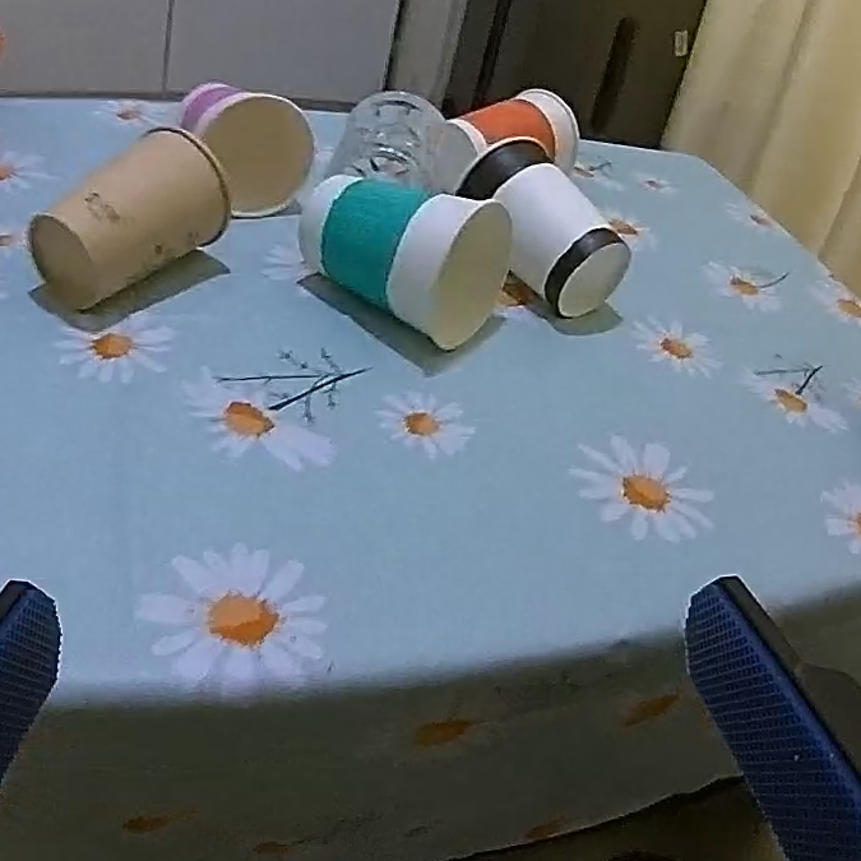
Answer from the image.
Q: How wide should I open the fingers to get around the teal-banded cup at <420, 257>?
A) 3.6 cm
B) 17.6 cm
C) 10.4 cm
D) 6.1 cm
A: D
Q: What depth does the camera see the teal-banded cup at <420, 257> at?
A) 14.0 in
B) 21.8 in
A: A
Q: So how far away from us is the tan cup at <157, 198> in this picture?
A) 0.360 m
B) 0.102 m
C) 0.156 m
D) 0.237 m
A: A
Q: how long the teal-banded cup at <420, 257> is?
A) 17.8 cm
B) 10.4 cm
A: B
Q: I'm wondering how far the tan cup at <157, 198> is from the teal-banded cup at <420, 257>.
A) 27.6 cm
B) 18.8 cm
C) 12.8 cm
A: C
